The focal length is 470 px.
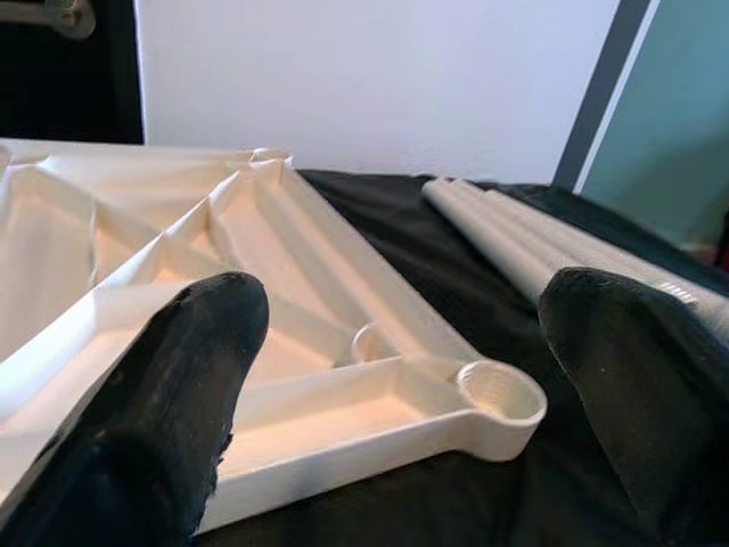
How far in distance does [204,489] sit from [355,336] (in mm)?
229

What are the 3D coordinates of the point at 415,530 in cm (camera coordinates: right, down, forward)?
(2.0, 11.7, 21.1)

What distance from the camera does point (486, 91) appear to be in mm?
842

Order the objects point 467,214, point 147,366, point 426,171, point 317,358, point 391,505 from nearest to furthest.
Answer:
point 147,366 → point 391,505 → point 317,358 → point 467,214 → point 426,171

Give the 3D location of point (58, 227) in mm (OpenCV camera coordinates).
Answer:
(-261, -37, 386)

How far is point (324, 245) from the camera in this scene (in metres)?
0.431

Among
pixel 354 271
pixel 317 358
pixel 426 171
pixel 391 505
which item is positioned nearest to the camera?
pixel 391 505

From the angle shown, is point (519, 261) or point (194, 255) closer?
point (194, 255)

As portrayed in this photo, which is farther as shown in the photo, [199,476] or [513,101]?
[513,101]

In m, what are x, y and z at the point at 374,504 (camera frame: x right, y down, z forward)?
(0.002, 0.110, 0.220)

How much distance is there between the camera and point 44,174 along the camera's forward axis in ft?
1.402

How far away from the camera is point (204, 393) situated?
0.236ft

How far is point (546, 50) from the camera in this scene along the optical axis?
0.844 metres

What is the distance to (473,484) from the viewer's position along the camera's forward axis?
0.787 feet

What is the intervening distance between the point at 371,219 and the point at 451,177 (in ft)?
1.220

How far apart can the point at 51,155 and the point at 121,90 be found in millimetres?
222

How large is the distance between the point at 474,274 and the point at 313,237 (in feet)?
0.559

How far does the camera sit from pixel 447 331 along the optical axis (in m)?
0.319

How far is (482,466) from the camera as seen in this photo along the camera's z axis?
252 millimetres

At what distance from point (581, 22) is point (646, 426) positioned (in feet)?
3.167

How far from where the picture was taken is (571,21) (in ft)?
2.734

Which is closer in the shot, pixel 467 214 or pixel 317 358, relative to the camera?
pixel 317 358

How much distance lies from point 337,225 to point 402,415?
247 mm
